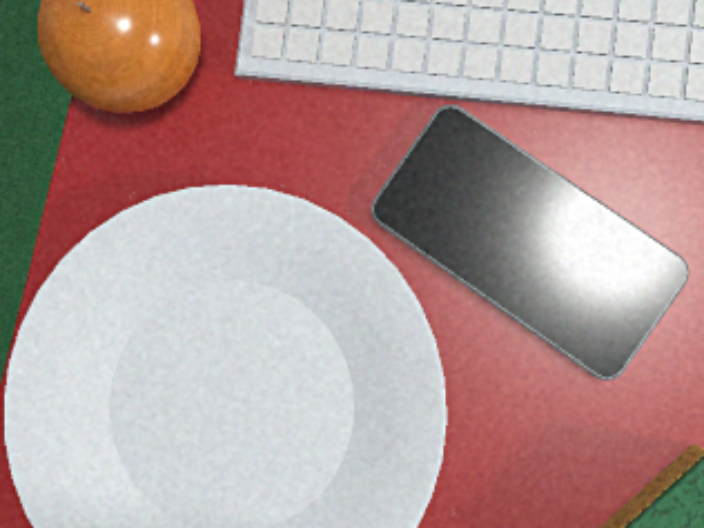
Under 1000 mm from the camera, pixel column 364, row 457? (Y/N)
Y
Under 210 mm from the camera, the plate at column 226, row 413? (Y/N)
N
Under 210 mm from the camera, pixel column 317, row 83? (Y/N)
N
Under 1100 mm from the camera, pixel column 693, row 41? (Y/N)
Y
Under 1000 mm from the camera, the phone at column 531, row 241? (Y/N)
Y
